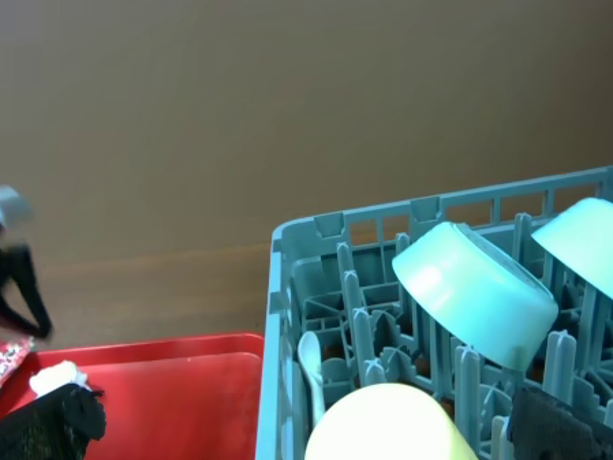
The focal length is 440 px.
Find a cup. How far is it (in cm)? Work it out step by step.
Location: (393, 437)
Opposite edges: (310, 437), (463, 437)
Apparent size = 463 − 310 = 153 px
Actual size ≈ 5.5 cm
Distance = focal length × actual size ÷ apparent size = 440 × 5.5 ÷ 153 = 15.8 cm
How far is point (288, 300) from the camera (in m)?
0.339
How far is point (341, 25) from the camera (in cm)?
52.0
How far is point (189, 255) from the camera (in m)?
0.655
